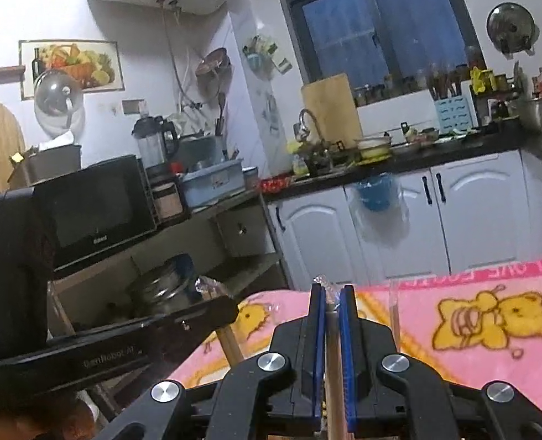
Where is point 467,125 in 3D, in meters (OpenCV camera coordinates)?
(1.063, -0.530, 1.592)

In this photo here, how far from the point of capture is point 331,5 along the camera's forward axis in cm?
196.0

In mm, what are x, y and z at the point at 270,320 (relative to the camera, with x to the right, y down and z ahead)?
(-6, 227, 748)

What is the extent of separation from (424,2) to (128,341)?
226.6 cm

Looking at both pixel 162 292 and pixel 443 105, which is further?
pixel 443 105

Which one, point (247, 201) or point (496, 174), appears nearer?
point (496, 174)

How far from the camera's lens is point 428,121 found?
1.722 meters

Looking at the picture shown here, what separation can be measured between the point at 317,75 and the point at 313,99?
0.796 feet

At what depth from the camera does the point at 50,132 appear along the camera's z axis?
1172 millimetres

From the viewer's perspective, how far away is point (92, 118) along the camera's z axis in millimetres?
1385

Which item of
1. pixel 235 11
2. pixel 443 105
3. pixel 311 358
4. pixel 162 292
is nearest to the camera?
pixel 311 358

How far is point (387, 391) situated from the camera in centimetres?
6.9

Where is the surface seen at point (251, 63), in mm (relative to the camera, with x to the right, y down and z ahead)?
(-149, -980, 1991)

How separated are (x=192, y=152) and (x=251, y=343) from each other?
3.816 feet

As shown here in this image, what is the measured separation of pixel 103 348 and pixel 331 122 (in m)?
2.022

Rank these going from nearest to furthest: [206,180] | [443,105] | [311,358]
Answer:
[311,358], [206,180], [443,105]

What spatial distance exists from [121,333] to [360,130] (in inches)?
77.99

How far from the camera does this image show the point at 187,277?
1.292m

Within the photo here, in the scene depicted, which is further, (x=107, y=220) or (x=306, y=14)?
(x=306, y=14)

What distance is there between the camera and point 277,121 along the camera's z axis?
2170mm

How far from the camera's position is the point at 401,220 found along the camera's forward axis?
1453 millimetres

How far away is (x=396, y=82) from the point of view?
1.832 m

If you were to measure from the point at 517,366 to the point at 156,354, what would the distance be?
436mm
